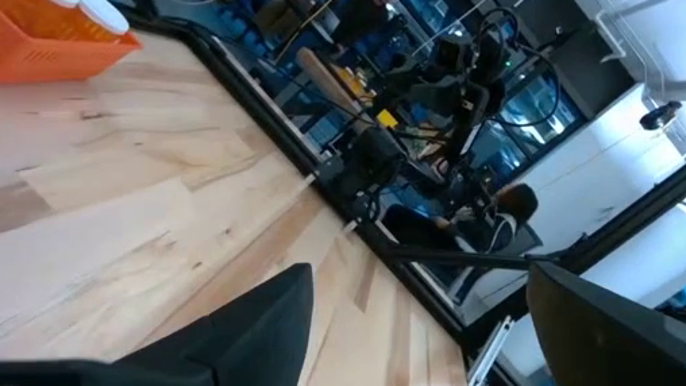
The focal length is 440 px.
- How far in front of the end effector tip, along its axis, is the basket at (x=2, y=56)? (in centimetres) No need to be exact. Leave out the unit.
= 22
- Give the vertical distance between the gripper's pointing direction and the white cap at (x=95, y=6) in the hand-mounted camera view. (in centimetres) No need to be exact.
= up 9
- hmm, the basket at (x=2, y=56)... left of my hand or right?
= left
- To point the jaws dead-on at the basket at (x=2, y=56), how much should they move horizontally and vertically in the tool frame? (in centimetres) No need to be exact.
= left 28 / up 5
